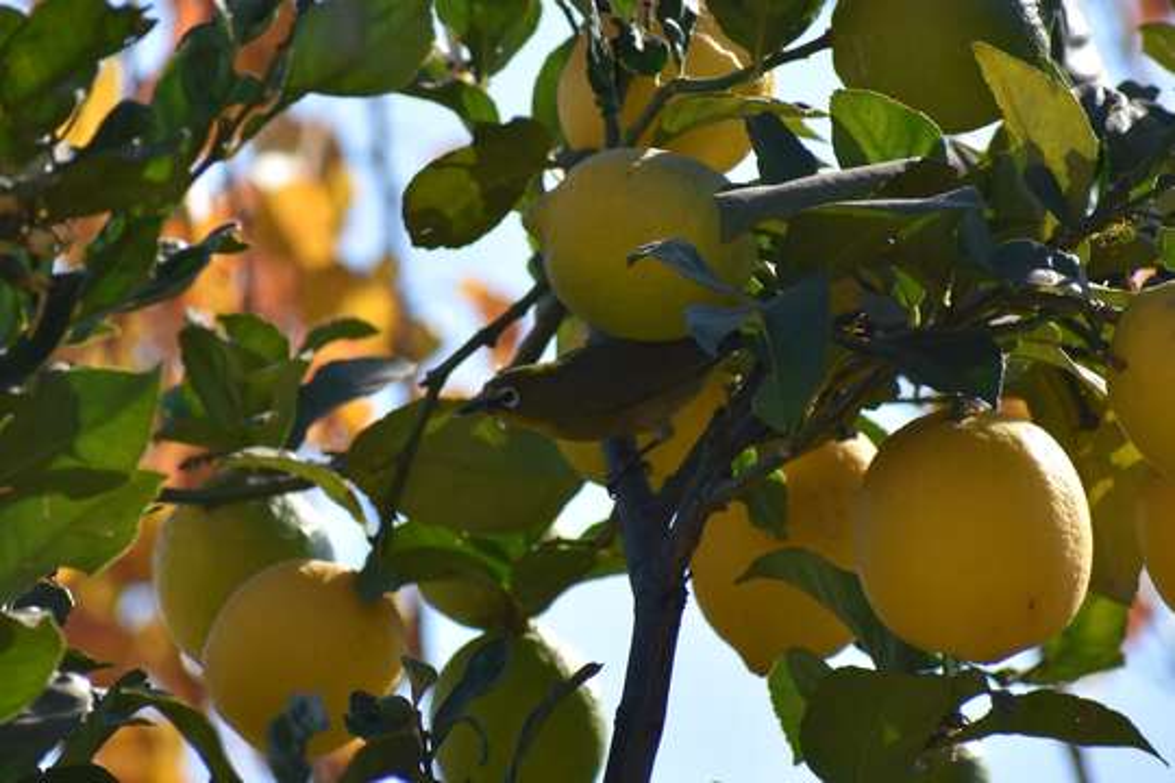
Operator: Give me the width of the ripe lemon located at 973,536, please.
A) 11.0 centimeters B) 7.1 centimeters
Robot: B
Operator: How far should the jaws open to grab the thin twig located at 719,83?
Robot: 0.5 centimeters.
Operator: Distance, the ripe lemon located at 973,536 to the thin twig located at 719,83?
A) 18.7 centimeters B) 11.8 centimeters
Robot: A
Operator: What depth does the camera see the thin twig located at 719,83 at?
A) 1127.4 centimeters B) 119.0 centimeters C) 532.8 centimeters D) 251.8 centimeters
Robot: B
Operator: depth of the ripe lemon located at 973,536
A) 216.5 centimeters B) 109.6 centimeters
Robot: B
